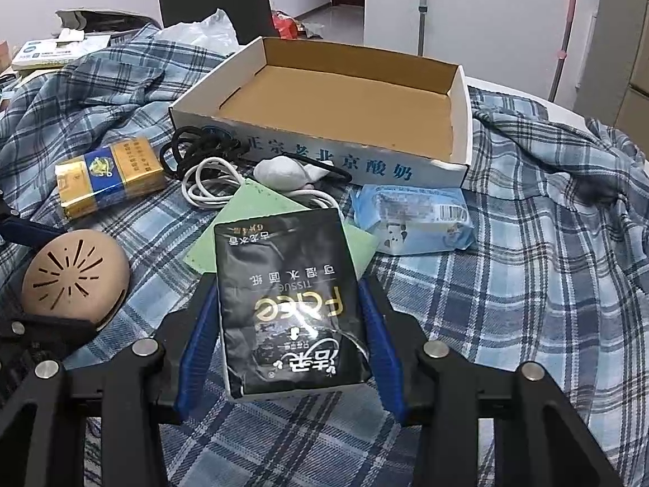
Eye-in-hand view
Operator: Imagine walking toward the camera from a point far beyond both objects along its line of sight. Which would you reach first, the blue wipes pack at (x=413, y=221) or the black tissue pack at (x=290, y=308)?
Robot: the blue wipes pack
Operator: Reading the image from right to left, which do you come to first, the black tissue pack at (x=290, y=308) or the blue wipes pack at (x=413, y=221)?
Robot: the blue wipes pack
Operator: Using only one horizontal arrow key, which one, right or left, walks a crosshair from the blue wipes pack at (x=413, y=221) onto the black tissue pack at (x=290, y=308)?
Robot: left
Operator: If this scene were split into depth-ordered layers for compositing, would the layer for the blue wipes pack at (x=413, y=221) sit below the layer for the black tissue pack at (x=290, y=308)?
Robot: yes
